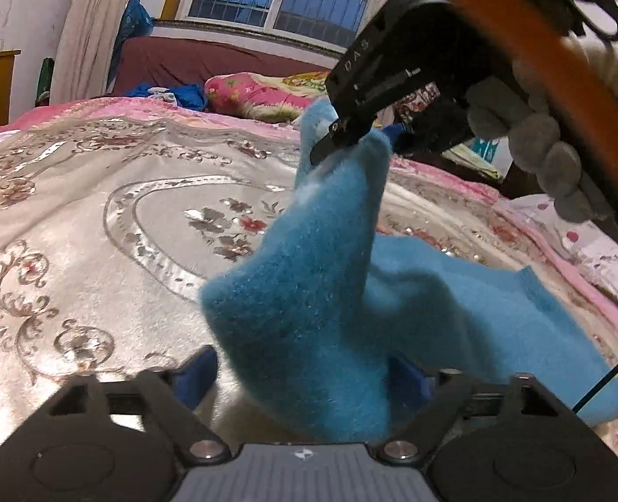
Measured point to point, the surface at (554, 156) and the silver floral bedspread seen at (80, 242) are 31 cm apart.
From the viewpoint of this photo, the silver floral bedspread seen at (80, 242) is 22 cm away.
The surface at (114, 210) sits 28 cm from the camera.
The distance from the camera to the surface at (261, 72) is 177 cm.
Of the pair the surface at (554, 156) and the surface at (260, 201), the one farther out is the surface at (260, 201).
